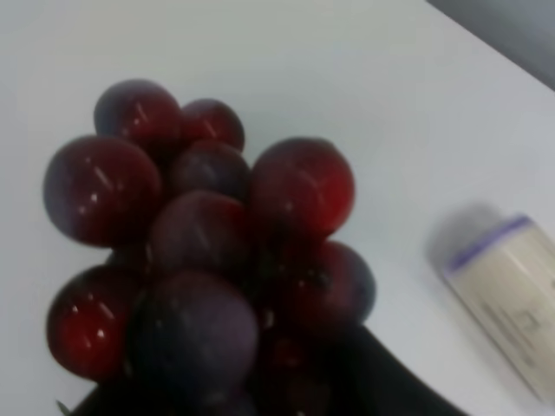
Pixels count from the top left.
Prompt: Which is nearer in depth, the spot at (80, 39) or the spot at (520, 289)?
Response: The spot at (520, 289) is closer to the camera.

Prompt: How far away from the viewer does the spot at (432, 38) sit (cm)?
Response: I'd estimate 40.5 cm.

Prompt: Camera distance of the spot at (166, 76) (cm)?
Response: It's 40.7 cm away.

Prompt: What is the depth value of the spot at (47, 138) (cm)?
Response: I'd estimate 39.2 cm.

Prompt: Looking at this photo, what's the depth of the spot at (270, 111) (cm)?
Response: The depth is 40.1 cm.

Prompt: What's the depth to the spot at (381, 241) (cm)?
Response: Estimated at 37.5 cm.

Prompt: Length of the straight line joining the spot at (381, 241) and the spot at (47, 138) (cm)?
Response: I get 25.4 cm.

